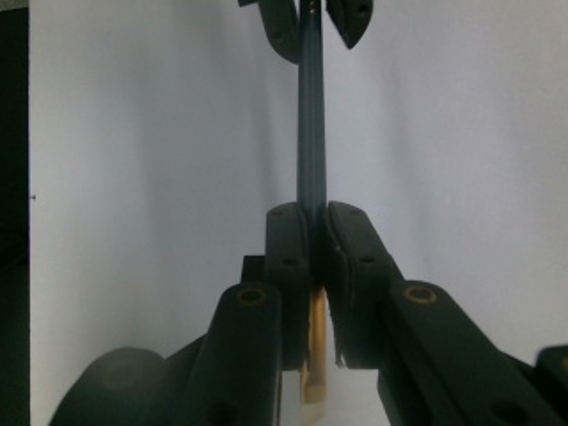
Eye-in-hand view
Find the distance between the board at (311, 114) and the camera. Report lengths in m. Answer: 0.103
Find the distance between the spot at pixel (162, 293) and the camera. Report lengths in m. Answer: 0.175
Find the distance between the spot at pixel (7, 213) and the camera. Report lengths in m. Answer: 0.288
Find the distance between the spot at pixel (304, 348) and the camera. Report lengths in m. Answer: 0.082
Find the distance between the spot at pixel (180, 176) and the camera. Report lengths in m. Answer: 0.181
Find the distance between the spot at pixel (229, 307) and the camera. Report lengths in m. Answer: 0.068
